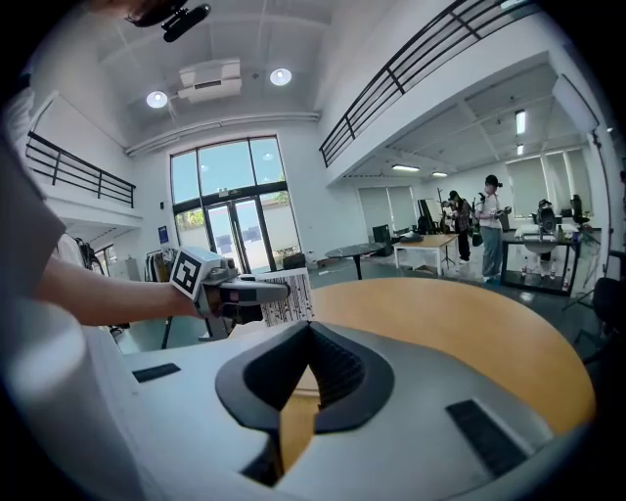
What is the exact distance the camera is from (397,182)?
16.779 feet

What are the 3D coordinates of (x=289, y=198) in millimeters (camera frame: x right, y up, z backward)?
(-602, 1565, -4132)

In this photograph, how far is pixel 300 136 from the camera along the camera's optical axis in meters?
3.831

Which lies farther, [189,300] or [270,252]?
[270,252]

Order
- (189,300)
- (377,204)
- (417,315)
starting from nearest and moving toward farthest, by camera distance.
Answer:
(189,300)
(417,315)
(377,204)

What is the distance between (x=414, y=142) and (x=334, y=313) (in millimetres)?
3760

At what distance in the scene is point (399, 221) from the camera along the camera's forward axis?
523.9 cm

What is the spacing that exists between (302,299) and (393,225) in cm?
599.9

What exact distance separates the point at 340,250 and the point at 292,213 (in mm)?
2617

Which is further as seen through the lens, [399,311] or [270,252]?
[270,252]

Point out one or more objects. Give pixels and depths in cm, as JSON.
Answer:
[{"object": "card", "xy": [301, 295], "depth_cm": 21.9}]

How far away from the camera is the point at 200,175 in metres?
3.298

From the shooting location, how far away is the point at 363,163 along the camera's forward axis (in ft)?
10.869

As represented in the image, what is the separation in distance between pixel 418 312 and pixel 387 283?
9.14 inches

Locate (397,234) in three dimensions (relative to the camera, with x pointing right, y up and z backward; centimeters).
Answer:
(343.4, 68.4, -525.3)

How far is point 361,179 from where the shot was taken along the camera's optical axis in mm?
4559

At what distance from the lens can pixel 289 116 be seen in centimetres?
338.0

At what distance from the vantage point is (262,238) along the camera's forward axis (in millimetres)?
4002
